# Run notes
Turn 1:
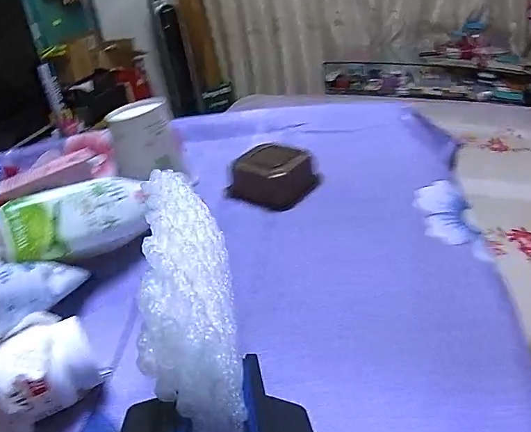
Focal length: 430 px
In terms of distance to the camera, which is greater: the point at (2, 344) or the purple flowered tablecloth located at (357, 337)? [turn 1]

the purple flowered tablecloth located at (357, 337)

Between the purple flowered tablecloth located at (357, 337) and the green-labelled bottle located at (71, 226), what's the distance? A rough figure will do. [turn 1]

8 in

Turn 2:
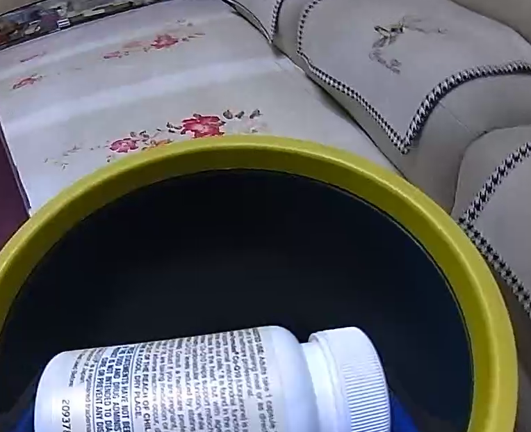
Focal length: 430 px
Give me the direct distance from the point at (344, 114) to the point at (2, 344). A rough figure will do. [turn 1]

16 in

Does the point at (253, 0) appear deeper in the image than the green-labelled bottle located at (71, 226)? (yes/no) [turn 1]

yes

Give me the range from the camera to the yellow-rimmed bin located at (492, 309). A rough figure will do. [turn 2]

6 in

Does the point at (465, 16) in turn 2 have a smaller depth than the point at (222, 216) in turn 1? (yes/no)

no

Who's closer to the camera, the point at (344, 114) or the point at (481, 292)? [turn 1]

the point at (481, 292)

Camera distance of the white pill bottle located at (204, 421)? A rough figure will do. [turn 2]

3 in

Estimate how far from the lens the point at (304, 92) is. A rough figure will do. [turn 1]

112 in

